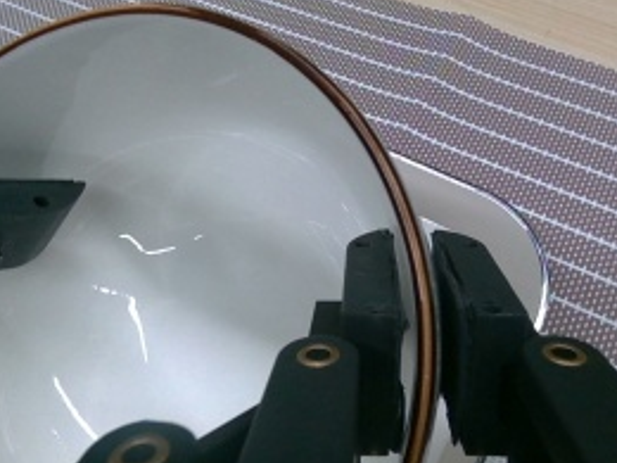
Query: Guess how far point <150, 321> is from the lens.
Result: 144 mm
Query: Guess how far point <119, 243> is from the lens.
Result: 140 mm
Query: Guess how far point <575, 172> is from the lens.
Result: 172 mm
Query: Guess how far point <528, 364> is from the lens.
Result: 62 mm
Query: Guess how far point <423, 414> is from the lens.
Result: 69 mm
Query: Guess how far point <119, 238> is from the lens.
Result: 140 mm
